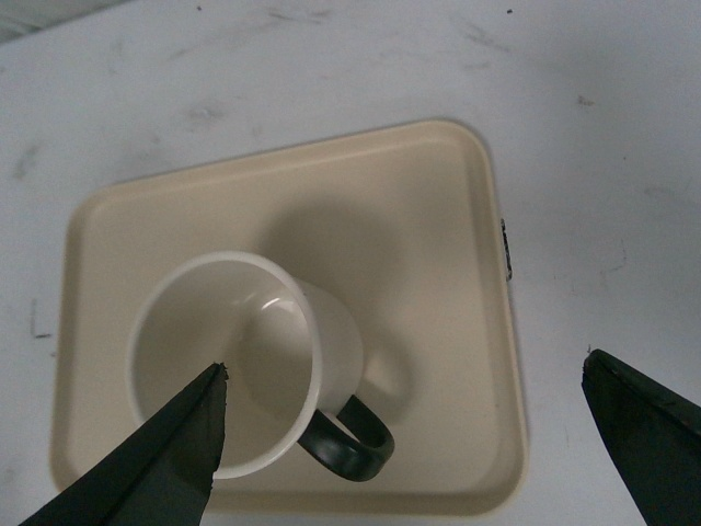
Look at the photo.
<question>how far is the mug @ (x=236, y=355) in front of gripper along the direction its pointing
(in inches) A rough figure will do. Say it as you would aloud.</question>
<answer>Five inches</answer>
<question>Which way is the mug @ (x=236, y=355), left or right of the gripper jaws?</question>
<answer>Left</answer>
